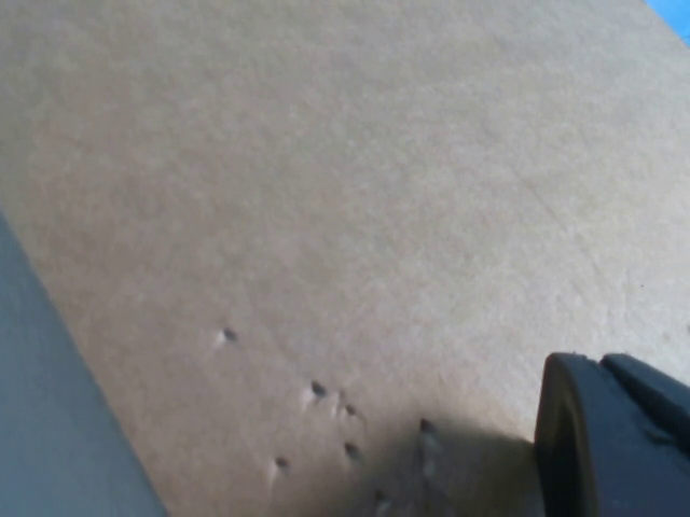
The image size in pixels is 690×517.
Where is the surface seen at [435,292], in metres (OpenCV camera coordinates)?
(0.019, 0.005, 0.130)

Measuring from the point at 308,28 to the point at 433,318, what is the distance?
7.8 centimetres

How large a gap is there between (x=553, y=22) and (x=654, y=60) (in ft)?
0.16

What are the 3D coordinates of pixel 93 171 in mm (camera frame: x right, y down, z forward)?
(-41, -16, 110)

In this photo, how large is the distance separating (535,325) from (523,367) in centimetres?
1.2

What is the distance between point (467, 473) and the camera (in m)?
0.11

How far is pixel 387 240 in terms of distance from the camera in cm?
13.1

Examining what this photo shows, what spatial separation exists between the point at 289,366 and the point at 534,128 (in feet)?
0.35

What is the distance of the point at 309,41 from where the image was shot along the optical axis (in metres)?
0.15

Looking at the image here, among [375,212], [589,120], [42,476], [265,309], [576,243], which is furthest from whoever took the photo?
[589,120]

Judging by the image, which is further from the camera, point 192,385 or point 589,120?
point 589,120

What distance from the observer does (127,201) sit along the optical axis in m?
0.11

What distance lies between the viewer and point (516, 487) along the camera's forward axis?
11.4cm

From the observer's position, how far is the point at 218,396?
9.9 centimetres

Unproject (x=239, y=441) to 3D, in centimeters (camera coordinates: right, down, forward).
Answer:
(-1.5, 2.6, 9.7)

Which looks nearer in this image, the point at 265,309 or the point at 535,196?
the point at 265,309

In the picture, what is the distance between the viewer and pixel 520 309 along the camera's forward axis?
138 mm

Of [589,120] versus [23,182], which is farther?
[589,120]

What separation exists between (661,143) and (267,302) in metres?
0.15

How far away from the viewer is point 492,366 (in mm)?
126

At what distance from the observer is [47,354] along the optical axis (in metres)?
0.09

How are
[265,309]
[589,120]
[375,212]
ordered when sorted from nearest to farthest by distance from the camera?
1. [265,309]
2. [375,212]
3. [589,120]

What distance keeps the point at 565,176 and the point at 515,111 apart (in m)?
0.02
